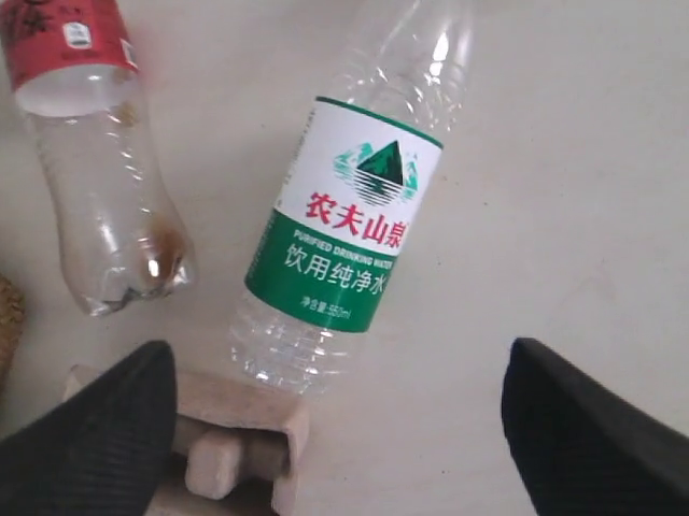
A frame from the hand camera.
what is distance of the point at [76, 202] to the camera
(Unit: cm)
28.9

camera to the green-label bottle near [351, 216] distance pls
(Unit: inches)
8.5

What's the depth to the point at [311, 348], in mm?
235

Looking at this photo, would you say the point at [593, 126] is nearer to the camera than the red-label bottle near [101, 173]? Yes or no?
Yes.

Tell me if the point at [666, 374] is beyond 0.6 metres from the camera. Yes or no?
No.

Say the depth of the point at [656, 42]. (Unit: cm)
24.1

